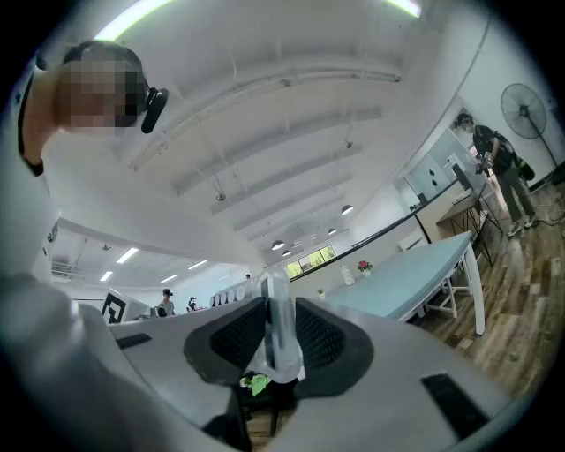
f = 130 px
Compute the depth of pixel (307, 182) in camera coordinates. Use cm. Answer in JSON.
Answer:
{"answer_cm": 431.7}
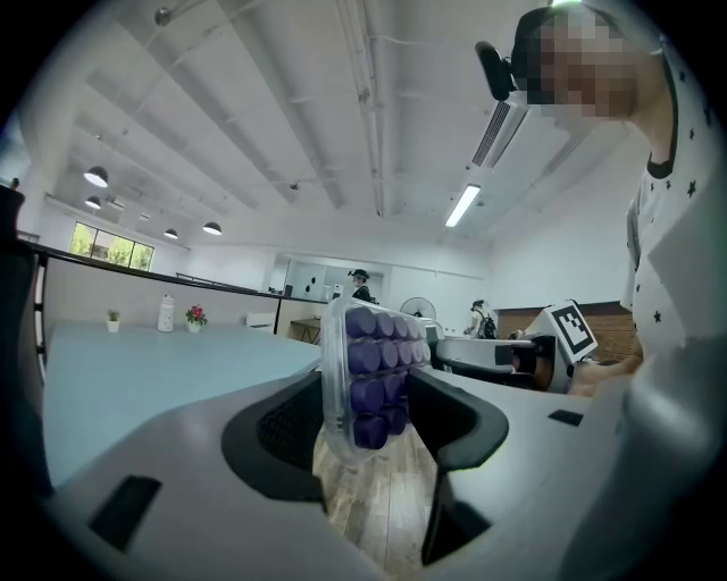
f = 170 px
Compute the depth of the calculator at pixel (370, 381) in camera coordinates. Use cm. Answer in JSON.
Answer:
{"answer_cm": 8.5}
